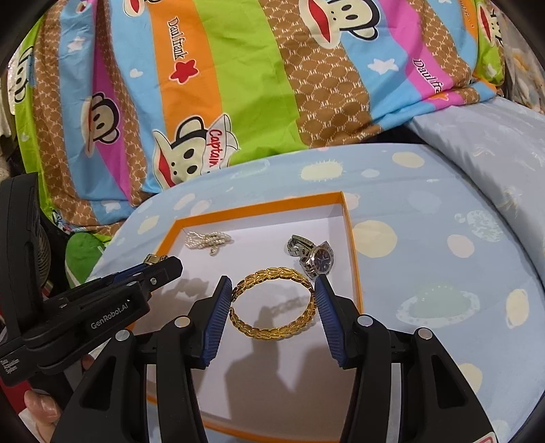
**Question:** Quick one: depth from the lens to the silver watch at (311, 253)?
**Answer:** 166 millimeters.

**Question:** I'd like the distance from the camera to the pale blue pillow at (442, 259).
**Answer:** 137 millimeters.

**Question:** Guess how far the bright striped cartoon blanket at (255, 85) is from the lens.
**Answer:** 346 millimeters.

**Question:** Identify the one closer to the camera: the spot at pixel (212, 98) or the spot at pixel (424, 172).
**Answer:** The spot at pixel (424, 172).

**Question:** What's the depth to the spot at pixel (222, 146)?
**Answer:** 400 millimeters.

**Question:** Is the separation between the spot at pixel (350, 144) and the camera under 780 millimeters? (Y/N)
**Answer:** Y.

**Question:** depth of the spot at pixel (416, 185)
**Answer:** 211 millimeters.

